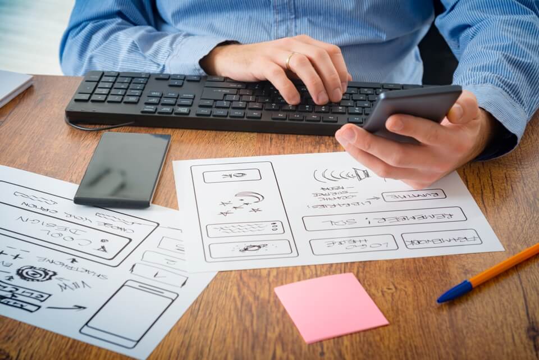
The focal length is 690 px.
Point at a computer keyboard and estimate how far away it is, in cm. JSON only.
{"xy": [214, 102], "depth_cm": 74.6}
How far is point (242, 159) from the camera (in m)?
0.69
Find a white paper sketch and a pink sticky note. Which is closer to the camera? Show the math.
White paper sketch: pixel (319, 213), depth ≈ 62.7 cm
Pink sticky note: pixel (330, 307), depth ≈ 55.2 cm
Depths: 55.2 < 62.7
Answer: pink sticky note
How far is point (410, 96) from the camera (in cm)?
56.8
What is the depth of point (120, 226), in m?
0.61
